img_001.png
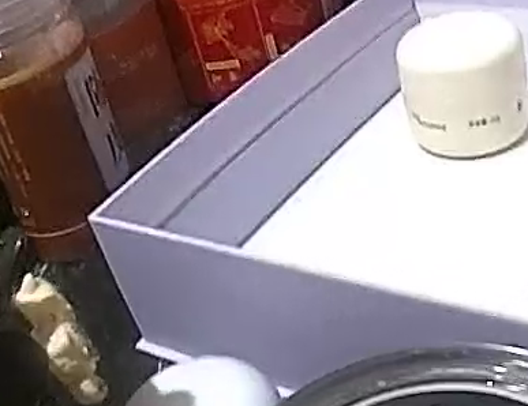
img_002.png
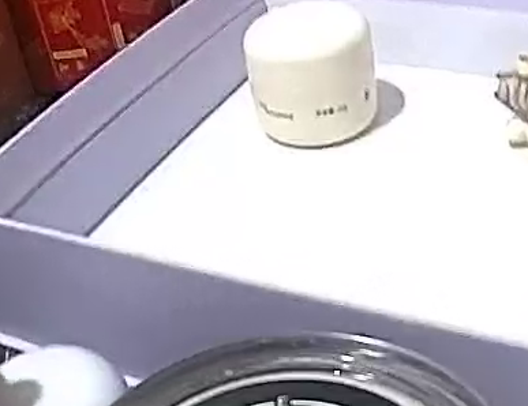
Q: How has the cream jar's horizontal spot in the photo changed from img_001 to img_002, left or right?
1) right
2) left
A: 2) left
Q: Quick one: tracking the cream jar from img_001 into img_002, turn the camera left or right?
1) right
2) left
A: 2) left
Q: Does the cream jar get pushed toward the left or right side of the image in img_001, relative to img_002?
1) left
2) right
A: 2) right
